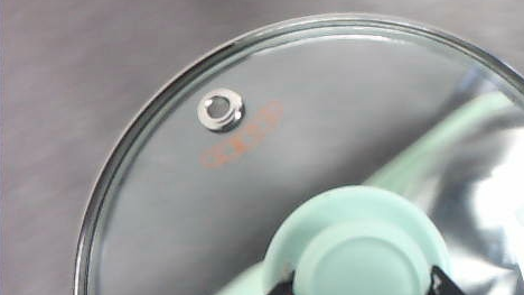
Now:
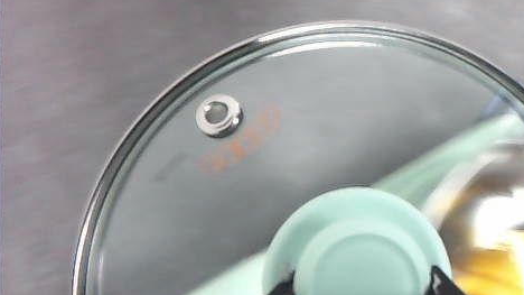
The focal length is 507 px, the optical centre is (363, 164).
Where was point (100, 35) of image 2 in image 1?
[89, 73]
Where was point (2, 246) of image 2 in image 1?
[25, 284]
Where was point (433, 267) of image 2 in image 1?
on the gripper
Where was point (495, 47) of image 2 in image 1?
[474, 25]
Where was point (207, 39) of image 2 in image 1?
[190, 61]
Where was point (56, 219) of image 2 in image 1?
[71, 252]
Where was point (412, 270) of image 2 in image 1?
moved
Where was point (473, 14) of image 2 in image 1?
out of view
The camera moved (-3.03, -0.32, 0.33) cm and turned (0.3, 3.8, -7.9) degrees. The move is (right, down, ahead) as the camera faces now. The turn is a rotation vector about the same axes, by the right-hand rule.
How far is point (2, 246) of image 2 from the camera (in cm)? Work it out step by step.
In image 1: (25, 284)
Lens distortion: small
Corrected for the turn = (25, 284) rotated by (-0.3, -3.8, 7.9) degrees = (-41, 240)
Shift in x = -41 - 2 = -43 px
Pixels from centre = -41 - 363 = -404 px
Depth = (focal length * move right - pixels from centre * move ahead) / shift = (507 * (-3.03) - (-404) * 0.33) / (-43) = (-1536.21 - (-133.32)) / (-43) = -1402.89 / (-43) = 32.6 cm
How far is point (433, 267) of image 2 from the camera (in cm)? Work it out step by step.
In image 1: it moves with the camera, so can't triangulate
Depth: about 11.7 cm
